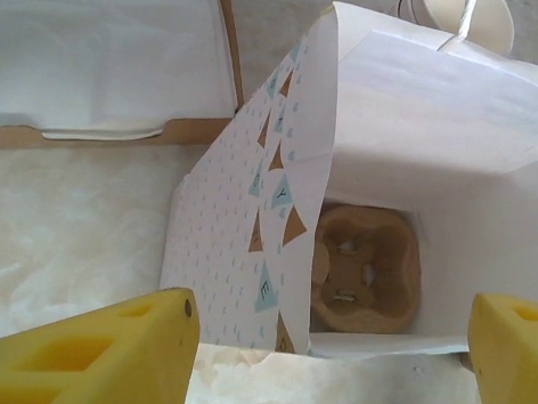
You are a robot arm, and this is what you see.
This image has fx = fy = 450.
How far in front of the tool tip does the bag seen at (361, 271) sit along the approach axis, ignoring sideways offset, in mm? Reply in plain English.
Along the gripper's pointing direction, the bag seen at (361, 271) lies ahead of the fingertips by 263 millimeters.
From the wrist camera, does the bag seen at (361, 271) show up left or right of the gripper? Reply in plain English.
Relative to the gripper, the bag seen at (361, 271) is on the right.
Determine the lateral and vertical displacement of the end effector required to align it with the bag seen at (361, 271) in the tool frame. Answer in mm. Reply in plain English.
The alignment correction needed for the bag seen at (361, 271) in the gripper frame is 27 millimeters right and 219 millimeters down.
